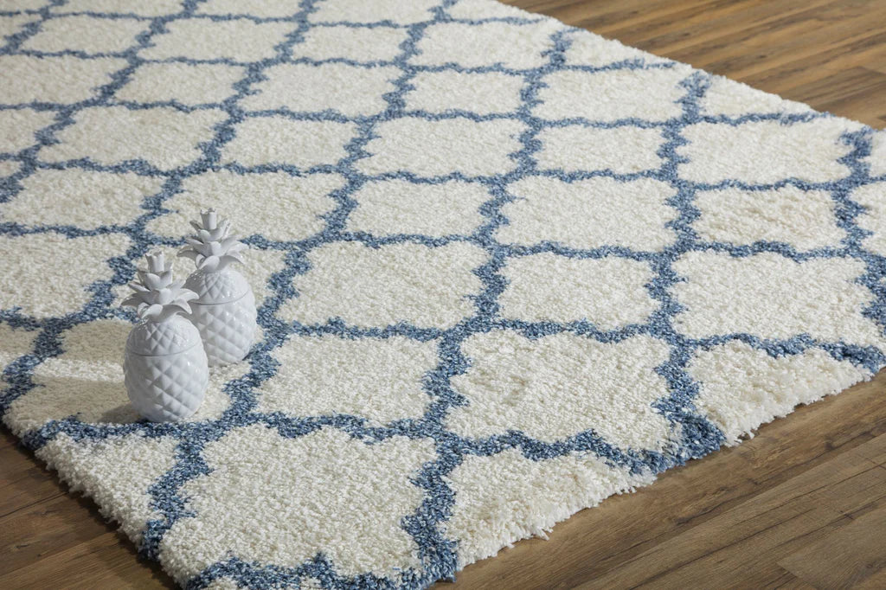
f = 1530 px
Which is at a greater distance from the camera, the pineapple lid at pixel (160, 310) or the surface at (497, 253)?
The surface at (497, 253).
How far from the camera would you say the surface at (452, 475) is? A rough figure will do.
~1.9 metres.
Kindly provide the distance between the pineapple lid at pixel (160, 310) and the surface at (11, 270). A rough figure will do.
~0.5 metres.
how far apart the white ceramic pineapple figurine at pixel (163, 347) and the surface at (740, 395)
A rough figure will do.
~0.7 metres.
Between the surface at (740, 395) and the surface at (11, 270), which is nearer the lens?
The surface at (740, 395).
what is distance of the white ceramic pineapple figurine at pixel (163, 347) to the camera
A rough figure will do.
~1.9 metres.
What is the Euclidean distance between the surface at (497, 253) and the surface at (452, 475)? A rough figure will do.
~0.6 metres.
